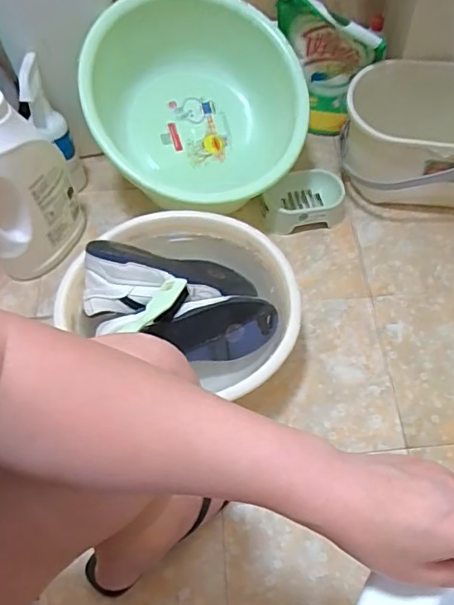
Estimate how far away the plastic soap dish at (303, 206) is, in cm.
100.6
